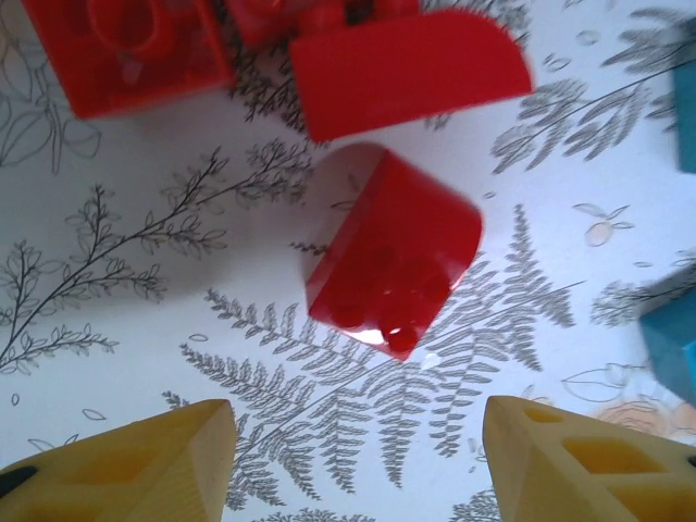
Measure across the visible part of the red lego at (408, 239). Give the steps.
Physical size: about 4.8 cm
Opposite edges: (352, 337), (441, 183)
Size in pixels = sqrt((441 - 352)^2 + (337 - 183)^2) = 178 px
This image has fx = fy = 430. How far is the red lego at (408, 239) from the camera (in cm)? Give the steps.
Depth = focal length * physical size / size in pixels = 430 * 4.8 / 178 = 11.6 cm
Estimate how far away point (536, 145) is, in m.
0.12
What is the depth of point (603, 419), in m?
0.16
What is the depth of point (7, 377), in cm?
12.4
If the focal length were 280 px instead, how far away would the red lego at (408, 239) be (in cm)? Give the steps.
Depth = focal length * physical size / size in pixels = 280 * 4.8 / 178 = 7.6 cm
